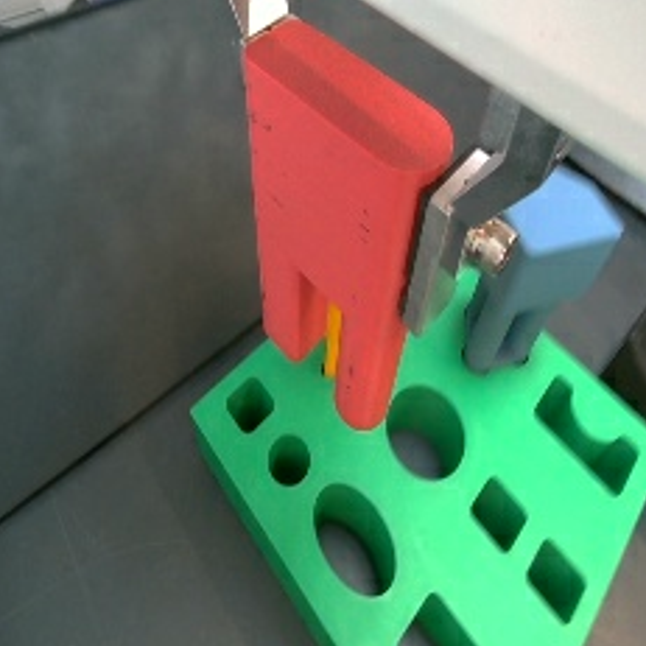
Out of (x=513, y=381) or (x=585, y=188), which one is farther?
(x=513, y=381)

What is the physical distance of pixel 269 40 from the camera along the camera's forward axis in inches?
5.12

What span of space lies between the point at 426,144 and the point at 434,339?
9.00 inches

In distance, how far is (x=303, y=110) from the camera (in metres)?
0.118

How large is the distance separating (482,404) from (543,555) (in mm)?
78

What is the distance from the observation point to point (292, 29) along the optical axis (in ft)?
0.434

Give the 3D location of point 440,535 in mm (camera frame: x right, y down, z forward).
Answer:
(69, 94, 261)

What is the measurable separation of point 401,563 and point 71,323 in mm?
249

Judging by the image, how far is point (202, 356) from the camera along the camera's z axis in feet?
1.166

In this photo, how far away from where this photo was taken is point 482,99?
1.649 feet

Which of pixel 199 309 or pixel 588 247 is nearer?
pixel 588 247

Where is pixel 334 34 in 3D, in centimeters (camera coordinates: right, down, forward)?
(1.0, -19.8, 39.7)

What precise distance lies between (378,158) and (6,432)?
300 millimetres

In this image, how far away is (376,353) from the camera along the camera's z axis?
0.152 meters

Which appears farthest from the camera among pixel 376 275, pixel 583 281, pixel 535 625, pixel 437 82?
pixel 437 82

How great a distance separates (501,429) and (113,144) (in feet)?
1.017

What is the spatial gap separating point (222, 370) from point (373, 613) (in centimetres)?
18.8

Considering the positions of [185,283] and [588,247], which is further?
[185,283]

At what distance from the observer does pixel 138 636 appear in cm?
27.0

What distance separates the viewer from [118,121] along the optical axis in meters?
0.309

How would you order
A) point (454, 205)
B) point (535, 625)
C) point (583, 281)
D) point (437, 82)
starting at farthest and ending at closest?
point (437, 82) → point (583, 281) → point (535, 625) → point (454, 205)

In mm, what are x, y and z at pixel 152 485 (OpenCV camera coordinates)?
(-123, 88, 314)

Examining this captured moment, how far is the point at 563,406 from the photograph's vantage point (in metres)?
0.323
